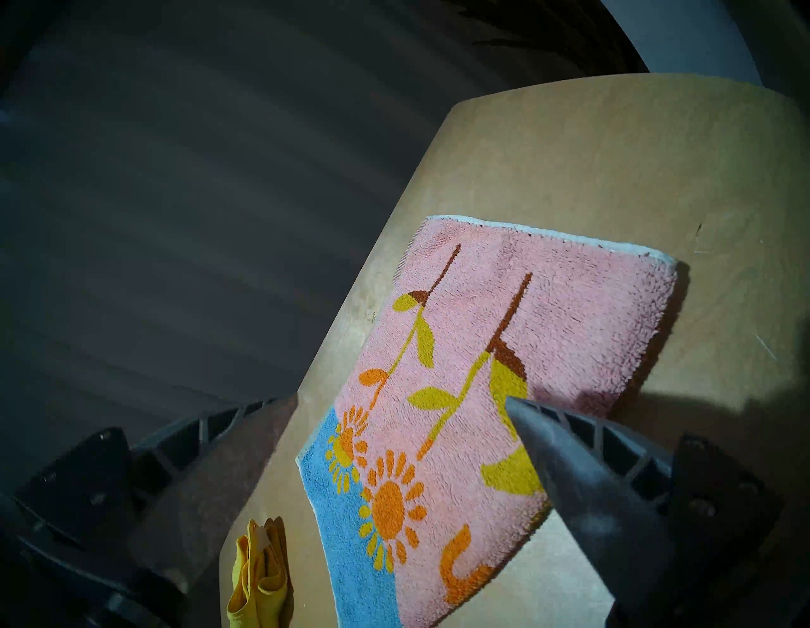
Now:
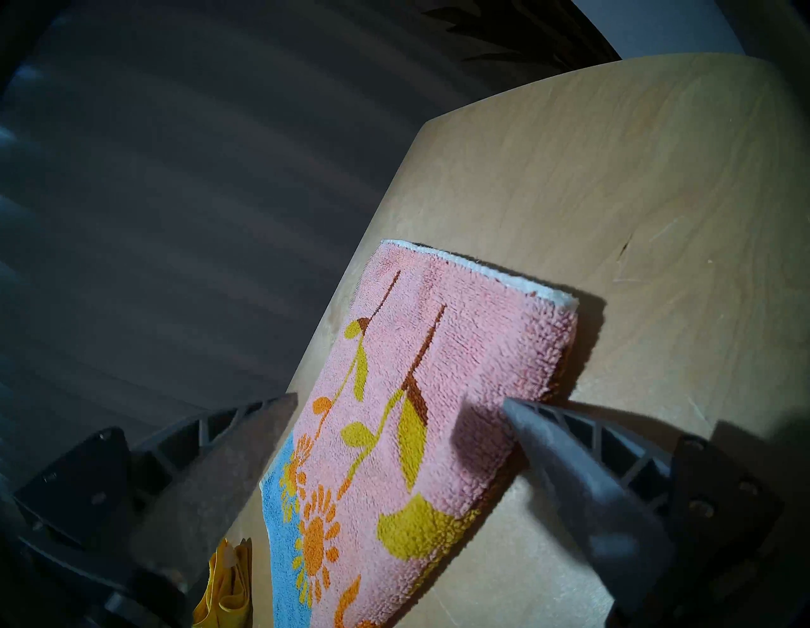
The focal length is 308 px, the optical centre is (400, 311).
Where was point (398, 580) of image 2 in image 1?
[522, 516]
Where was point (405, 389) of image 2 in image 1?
[491, 351]
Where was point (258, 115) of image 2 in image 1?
[266, 90]
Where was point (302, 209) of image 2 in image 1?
[309, 188]
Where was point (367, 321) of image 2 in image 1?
[425, 293]
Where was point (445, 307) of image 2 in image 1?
[530, 275]
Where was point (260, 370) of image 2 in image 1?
[262, 351]
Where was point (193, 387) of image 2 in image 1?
[192, 370]
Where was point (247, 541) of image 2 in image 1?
[276, 521]
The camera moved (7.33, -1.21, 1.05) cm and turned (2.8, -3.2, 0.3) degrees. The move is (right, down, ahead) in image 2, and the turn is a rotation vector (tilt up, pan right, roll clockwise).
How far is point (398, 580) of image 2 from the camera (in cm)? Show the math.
Same point in image 1: (522, 516)
Lens distortion: too large to triangulate
Depth ≈ 12.8 cm
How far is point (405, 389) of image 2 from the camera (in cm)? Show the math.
Same point in image 1: (491, 351)
Lens distortion: small
Corrected for the turn = (491, 351) rotated by (-2.8, 3.2, -0.3) degrees = (511, 367)
Shift in x = 511 − 405 = 106 px
Pixels from centre = 511 − 400 = 111 px
Depth = (focal length × move right − pixels from centre × move ahead) ÷ shift = (308 × 7.33 − 111 × 1.05) ÷ 106 = (2257.64 − 116.55) ÷ 106 = 2141.09 ÷ 106 = 20.2 cm
